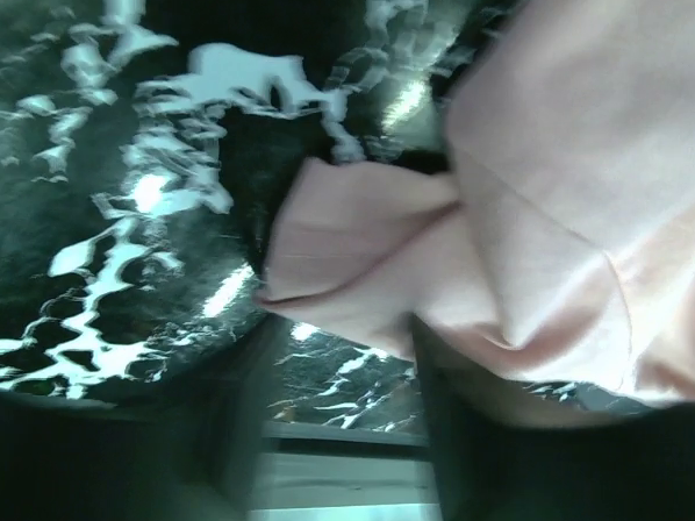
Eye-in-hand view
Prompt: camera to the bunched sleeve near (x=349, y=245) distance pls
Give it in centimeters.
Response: approx. 12.3 cm

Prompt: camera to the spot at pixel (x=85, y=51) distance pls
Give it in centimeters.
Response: approx. 7.7 cm

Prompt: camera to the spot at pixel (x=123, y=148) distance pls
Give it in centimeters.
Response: approx. 9.3 cm

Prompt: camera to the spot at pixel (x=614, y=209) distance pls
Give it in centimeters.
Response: approx. 10.3 cm

